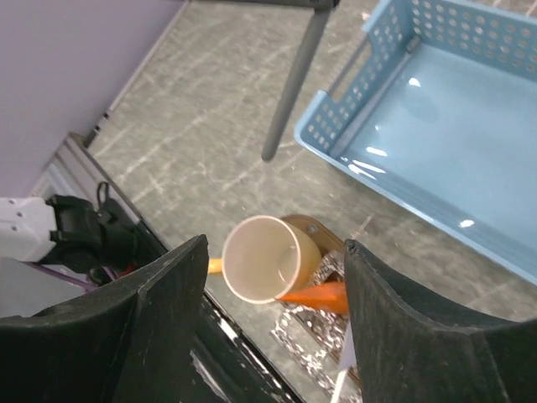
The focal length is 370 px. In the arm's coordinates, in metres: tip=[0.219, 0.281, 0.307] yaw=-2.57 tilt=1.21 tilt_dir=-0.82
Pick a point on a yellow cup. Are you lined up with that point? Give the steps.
Yellow cup: pixel (269, 252)
Where the gripper would land if lowered straight down: (396, 288)
Gap right in the picture: about -0.125 m
Gap up in the picture: about 0.039 m
Picture right, in the arm's axes = (cos(yaw), sin(yaw)) = (cos(-2.57), sin(-2.57)) = (-0.841, -0.541)
Picture up, in the arm's axes = (-sin(yaw), cos(yaw)) = (0.541, -0.841)
Move = gap right * picture right + gap up * picture up = -0.125 * (-0.841, -0.541) + 0.039 * (0.541, -0.841) = (0.126, 0.035) m
New position = tip + move = (0.219, 0.281) + (0.126, 0.035) = (0.345, 0.316) m
Length of the move = sqrt(0.126^2 + 0.035^2) = 0.131 m
Lined up (within 0.02 m)? 0.131 >= 0.02, so no
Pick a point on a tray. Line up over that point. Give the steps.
Tray: pixel (477, 121)
Where the gripper would land if lowered straight down: (396, 288)
Gap right in the picture: about 0.105 m
Gap up in the picture: about 0.180 m
Picture right, in the arm's axes = (cos(yaw), sin(yaw)) = (cos(-2.57), sin(-2.57)) = (-0.841, -0.541)
Picture up, in the arm's axes = (-sin(yaw), cos(yaw)) = (0.541, -0.841)
Move = gap right * picture right + gap up * picture up = 0.105 * (-0.841, -0.541) + 0.180 * (0.541, -0.841) = (0.009, -0.208) m
New position = tip + move = (0.219, 0.281) + (0.009, -0.208) = (0.228, 0.073) m
Length of the move = sqrt(0.009^2 + (-0.208)^2) = 0.208 m
Already lined up (within 0.02 m)? 0.208 >= 0.02, so no
